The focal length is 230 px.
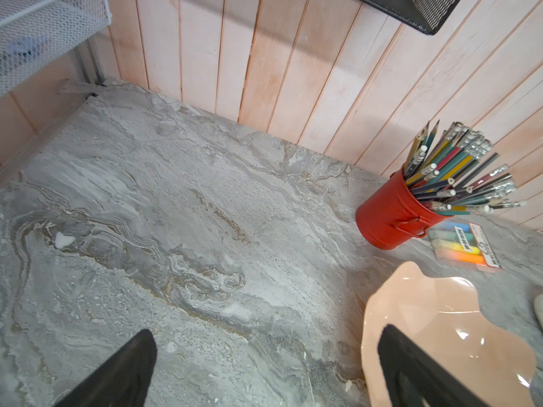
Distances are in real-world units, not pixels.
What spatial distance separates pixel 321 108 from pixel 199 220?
11.94 inches

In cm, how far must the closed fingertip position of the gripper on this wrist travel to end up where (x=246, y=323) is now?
21.0

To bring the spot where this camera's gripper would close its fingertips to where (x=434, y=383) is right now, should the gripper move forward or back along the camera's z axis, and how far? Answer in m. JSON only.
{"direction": "back", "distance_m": 0.029}

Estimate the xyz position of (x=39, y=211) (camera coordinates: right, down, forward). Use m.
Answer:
(-0.295, 0.010, 0.282)

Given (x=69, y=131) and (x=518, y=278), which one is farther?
(x=518, y=278)

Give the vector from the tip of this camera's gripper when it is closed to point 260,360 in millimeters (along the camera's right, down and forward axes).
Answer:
(-11, 120, 172)

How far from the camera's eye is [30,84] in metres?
0.35

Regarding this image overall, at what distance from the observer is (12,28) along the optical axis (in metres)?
0.22

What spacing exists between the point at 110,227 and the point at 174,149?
0.16 m

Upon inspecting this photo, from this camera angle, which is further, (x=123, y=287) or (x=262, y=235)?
(x=262, y=235)

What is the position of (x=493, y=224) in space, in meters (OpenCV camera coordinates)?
(0.508, 0.045, 0.533)

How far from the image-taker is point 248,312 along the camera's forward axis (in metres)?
0.29

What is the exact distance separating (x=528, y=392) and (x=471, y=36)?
1.476 ft

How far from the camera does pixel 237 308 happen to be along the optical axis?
11.31 inches

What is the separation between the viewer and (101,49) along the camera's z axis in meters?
0.42

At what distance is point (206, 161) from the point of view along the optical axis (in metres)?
0.40

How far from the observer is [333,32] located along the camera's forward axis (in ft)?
1.18

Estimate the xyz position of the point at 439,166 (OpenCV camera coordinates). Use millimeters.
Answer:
(223, -46, 311)

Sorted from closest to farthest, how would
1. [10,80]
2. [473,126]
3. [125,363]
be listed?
[125,363], [10,80], [473,126]

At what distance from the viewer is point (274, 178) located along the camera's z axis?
0.42 meters

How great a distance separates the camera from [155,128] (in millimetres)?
402

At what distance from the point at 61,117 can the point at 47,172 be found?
12.5 centimetres

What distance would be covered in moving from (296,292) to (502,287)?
0.42 metres

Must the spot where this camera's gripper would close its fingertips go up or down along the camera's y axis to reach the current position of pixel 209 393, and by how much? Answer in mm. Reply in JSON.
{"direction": "down", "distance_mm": 136}

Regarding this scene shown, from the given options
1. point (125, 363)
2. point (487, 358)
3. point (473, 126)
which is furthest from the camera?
point (473, 126)

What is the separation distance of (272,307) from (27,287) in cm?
27.8

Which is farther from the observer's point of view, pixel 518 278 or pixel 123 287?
pixel 518 278
